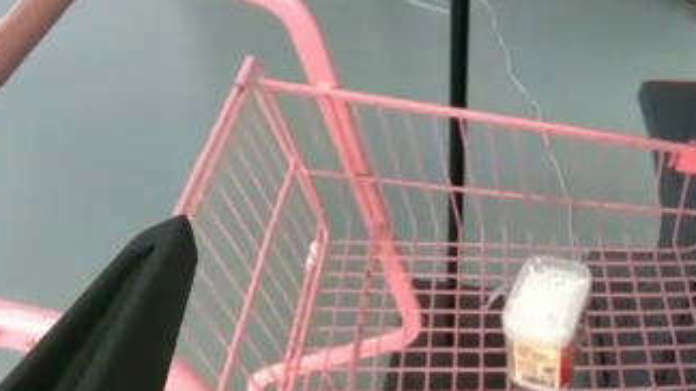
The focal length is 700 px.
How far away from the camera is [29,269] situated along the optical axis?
156.6 cm

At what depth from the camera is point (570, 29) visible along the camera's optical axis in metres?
2.14

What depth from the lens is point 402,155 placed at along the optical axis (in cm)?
174.1

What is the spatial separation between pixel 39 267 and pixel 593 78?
57.79 inches

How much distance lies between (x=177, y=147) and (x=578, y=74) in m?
1.09

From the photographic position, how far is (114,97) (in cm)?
198.9

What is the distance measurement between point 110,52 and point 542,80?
121.7cm

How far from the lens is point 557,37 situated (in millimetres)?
2111

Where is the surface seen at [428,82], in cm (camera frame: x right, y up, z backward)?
(22.6, 30.4, -198.2)

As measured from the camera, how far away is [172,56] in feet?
6.94

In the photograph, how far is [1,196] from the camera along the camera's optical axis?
173.8 centimetres

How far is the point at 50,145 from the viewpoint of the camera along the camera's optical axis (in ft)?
6.11

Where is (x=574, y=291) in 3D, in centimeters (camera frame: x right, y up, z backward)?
(18.9, -7.9, -57.1)

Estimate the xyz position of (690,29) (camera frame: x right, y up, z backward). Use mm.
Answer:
(1038, 503, -2121)

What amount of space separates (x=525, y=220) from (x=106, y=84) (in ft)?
3.91

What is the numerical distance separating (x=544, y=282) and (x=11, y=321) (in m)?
0.39

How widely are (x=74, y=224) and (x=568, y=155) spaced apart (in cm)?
116.6

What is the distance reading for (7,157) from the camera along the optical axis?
183.4 cm
